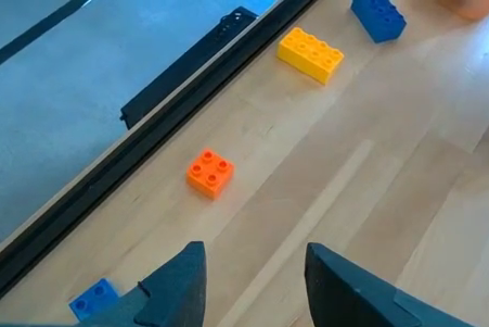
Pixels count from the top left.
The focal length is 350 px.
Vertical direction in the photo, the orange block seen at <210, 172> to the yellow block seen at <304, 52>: up.
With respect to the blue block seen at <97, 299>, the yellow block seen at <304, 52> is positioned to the right in the frame.
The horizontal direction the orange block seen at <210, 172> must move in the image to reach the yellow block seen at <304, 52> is right.
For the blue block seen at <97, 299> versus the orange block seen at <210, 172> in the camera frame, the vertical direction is down.
